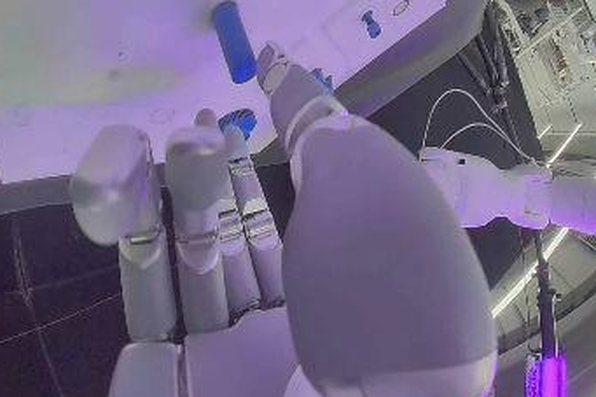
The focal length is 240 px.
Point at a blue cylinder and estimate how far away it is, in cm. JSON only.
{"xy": [231, 34], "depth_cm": 11.9}
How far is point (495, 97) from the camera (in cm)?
58.6
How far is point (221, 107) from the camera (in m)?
0.24
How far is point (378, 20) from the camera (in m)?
0.23
